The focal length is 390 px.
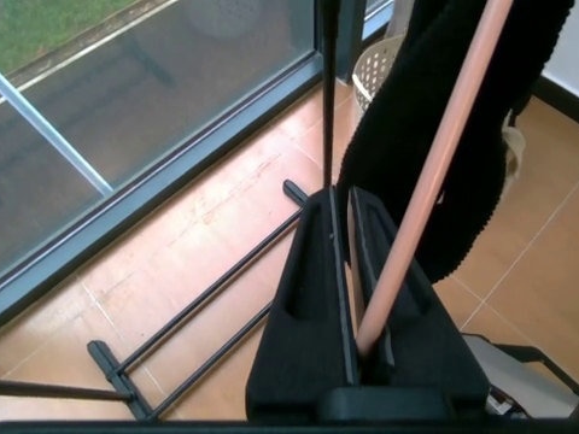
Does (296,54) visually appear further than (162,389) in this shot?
Yes

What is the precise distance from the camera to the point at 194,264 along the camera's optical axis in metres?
1.227

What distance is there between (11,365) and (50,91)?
0.780 meters

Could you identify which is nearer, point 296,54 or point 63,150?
point 63,150

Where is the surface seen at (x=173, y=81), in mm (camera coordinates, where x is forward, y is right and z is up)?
(1139, -327, 388)

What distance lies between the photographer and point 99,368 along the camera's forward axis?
3.667 feet

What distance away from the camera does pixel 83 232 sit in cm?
124.9

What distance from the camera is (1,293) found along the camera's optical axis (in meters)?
1.191

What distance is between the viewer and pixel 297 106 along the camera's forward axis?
4.825ft

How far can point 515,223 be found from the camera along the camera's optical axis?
117.4 centimetres

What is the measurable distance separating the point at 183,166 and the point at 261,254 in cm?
39.2

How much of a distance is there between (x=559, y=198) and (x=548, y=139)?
23.5 cm

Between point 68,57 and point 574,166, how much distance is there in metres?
1.493

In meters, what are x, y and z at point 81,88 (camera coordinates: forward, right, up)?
(0.967, -0.494, 0.308)

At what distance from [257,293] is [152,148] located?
0.563 m

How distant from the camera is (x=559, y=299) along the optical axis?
1.063 m

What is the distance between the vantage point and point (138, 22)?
947mm

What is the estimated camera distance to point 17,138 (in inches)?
37.15

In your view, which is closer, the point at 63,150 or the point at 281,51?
the point at 63,150

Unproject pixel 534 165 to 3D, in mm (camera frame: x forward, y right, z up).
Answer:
(1256, 826, 173)

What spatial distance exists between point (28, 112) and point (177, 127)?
43.3cm
